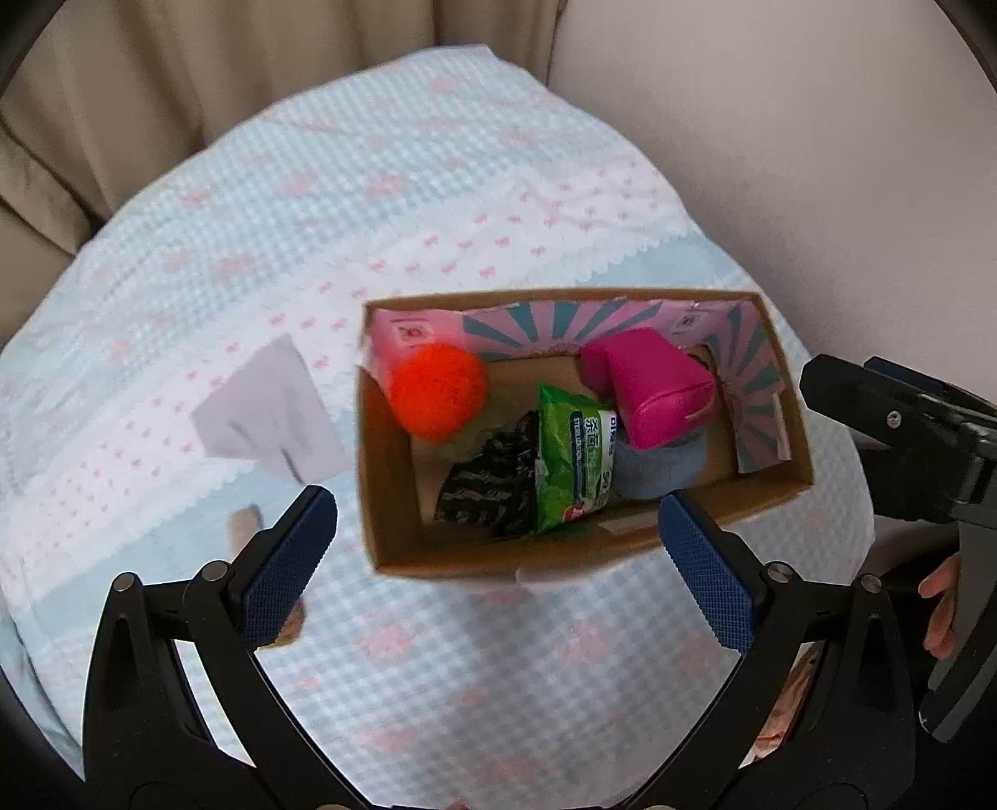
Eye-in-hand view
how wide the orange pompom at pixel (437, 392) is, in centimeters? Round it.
approx. 7 centimeters
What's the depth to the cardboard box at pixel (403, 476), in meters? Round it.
approx. 0.28 meters
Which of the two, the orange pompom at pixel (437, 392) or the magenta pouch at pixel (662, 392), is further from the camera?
the orange pompom
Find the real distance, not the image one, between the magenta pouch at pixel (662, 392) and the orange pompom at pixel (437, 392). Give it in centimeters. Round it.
approx. 15 centimeters
